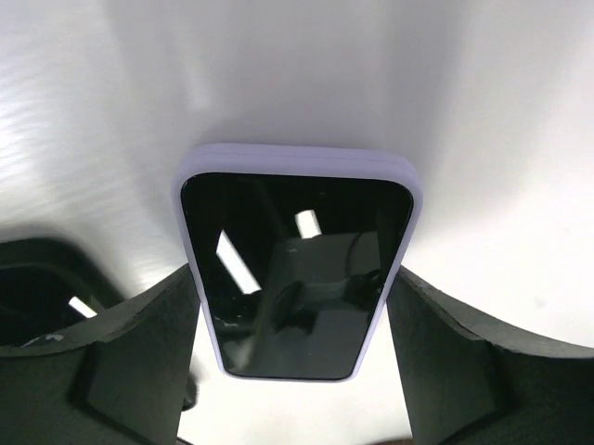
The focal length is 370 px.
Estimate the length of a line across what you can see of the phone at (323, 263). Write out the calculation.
Actual span: about 7.4 cm
Opposite edges: (188, 258), (398, 267)
Apparent span = sqrt((398 - 188)^2 + (267 - 258)^2) = 210 px
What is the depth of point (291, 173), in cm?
10.0
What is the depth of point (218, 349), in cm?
17.1
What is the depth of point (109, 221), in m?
0.13
